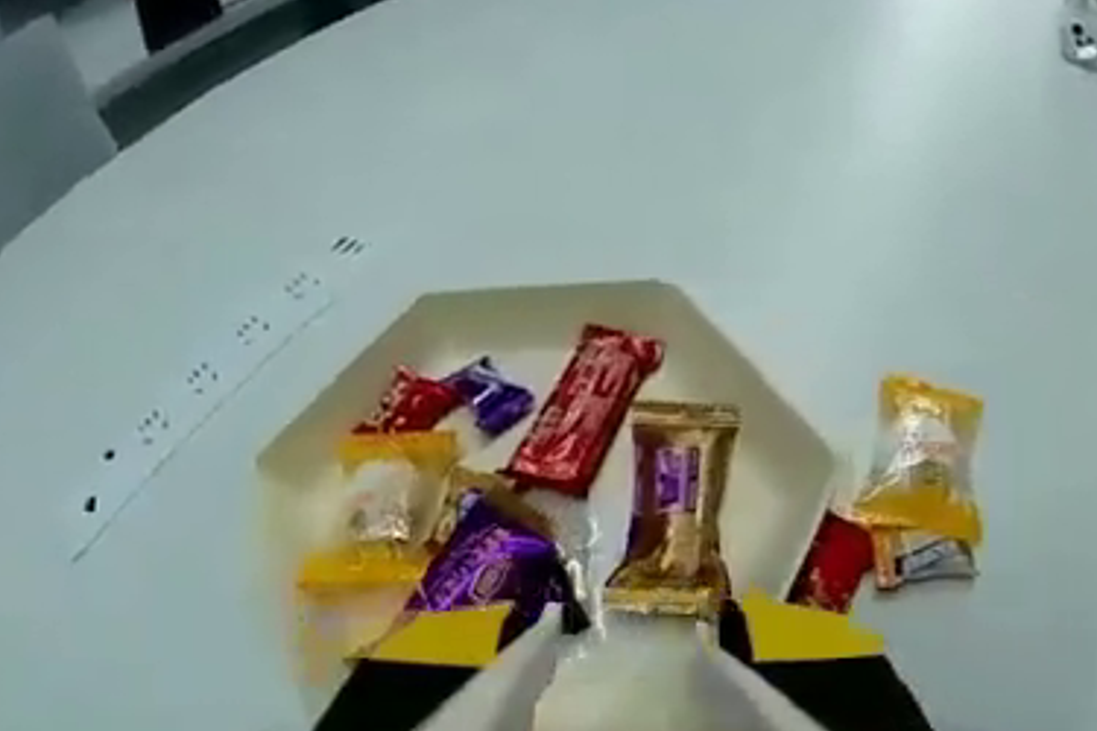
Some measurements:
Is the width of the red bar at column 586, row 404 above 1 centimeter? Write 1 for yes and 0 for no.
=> 1
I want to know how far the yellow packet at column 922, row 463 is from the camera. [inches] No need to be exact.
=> 8 inches
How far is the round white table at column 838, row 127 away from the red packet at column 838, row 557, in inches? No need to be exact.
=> 13 inches
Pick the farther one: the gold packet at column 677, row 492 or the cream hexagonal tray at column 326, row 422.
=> the cream hexagonal tray
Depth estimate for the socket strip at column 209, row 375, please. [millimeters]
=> 292 millimeters
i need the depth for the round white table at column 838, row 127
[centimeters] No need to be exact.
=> 42 centimeters
